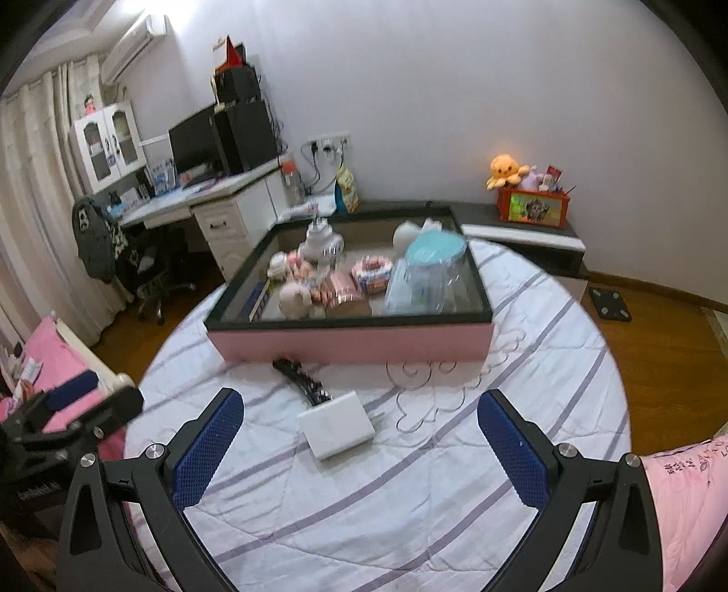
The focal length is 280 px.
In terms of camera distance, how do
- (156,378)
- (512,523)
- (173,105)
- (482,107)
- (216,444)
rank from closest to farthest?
1. (216,444)
2. (512,523)
3. (156,378)
4. (482,107)
5. (173,105)

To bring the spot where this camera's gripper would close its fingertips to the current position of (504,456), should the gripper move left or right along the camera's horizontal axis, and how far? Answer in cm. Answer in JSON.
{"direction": "right", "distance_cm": 5.0}

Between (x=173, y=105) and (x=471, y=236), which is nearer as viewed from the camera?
(x=471, y=236)

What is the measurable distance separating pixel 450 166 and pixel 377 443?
1356 mm

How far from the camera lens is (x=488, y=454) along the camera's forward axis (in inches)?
6.89

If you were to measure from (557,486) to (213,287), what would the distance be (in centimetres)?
208.8

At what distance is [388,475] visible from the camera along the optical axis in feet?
0.593

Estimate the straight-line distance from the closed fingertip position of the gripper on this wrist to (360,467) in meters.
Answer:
0.100

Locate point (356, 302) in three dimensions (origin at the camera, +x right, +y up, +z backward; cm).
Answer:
(-0.2, 1.0, -26.8)

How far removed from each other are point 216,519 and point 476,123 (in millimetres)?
1495

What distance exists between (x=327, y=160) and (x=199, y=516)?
5.052ft

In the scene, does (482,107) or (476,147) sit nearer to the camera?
(482,107)

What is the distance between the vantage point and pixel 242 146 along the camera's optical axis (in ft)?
3.583

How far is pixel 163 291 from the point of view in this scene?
1.714 meters

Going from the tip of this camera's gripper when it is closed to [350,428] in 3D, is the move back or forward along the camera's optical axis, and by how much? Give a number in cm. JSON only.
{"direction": "forward", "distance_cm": 6.7}

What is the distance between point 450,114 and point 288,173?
874 mm

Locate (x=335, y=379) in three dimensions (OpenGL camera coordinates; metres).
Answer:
(-0.021, -0.063, -0.257)

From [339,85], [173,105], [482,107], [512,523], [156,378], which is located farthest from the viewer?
[173,105]

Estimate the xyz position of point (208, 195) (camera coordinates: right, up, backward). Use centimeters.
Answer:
(-68.2, 53.0, -106.4)

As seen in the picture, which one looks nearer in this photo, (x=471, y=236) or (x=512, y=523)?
(x=512, y=523)

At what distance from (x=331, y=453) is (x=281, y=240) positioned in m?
0.349

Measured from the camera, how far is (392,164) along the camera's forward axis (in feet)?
4.189

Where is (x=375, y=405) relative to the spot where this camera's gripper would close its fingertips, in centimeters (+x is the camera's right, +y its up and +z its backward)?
(1.3, -4.3, -10.0)

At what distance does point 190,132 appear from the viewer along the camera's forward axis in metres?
1.228

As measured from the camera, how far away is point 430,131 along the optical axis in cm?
110.4

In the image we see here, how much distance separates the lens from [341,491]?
0.576ft

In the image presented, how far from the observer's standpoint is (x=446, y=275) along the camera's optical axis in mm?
251
